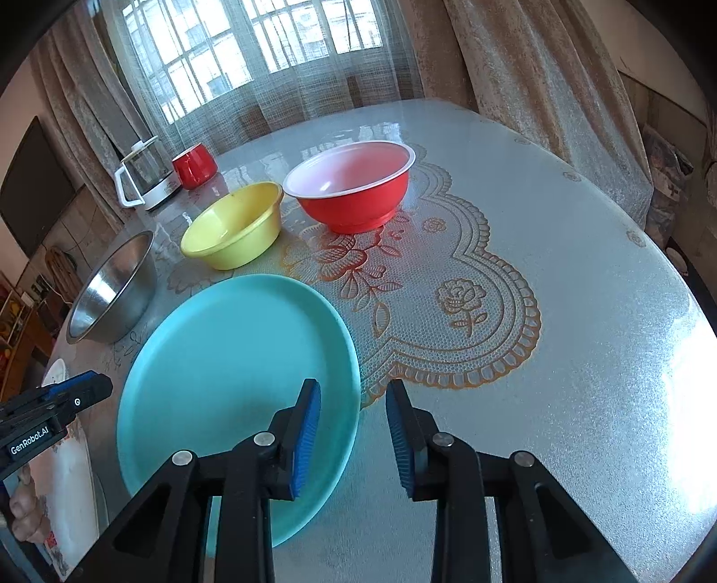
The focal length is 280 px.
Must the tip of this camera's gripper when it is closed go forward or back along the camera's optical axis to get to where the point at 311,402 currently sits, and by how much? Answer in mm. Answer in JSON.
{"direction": "back", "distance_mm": 27}

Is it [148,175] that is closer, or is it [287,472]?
[287,472]

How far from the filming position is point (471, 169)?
266 millimetres

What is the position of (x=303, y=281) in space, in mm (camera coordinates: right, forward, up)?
(-38, 211, 25)

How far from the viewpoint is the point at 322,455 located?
0.404 feet

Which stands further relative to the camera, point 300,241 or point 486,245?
point 300,241

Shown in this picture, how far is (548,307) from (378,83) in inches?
38.13

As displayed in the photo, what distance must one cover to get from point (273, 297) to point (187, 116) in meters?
1.04

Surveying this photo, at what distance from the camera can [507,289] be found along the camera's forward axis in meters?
0.16

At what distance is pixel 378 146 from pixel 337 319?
182mm

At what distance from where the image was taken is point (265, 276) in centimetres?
20.3

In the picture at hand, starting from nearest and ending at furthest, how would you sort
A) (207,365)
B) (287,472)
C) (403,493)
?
(287,472) → (403,493) → (207,365)

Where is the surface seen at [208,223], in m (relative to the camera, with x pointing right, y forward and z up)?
(-0.159, 0.263, 0.099)

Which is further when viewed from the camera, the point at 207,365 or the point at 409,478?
the point at 207,365

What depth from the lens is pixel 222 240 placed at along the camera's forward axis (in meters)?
0.28

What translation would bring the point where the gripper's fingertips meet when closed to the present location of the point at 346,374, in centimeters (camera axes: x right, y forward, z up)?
(-0.5, 1.4, 0.4)

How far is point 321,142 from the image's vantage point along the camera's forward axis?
435 mm

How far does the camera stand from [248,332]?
0.19 meters

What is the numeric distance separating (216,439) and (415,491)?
132 millimetres

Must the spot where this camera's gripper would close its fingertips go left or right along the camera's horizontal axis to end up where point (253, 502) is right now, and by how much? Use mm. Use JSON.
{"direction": "left", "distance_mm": 25}

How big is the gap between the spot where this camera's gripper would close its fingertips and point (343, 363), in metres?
0.02

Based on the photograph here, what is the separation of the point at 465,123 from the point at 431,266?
15.15 inches

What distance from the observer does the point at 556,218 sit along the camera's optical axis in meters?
0.19

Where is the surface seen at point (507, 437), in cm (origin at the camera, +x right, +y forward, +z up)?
(7.6, 11.1, -6.1)

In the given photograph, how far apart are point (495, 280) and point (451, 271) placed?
3.2cm

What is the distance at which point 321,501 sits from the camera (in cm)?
10.5

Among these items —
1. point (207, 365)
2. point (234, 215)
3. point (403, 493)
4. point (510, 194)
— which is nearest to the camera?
point (403, 493)
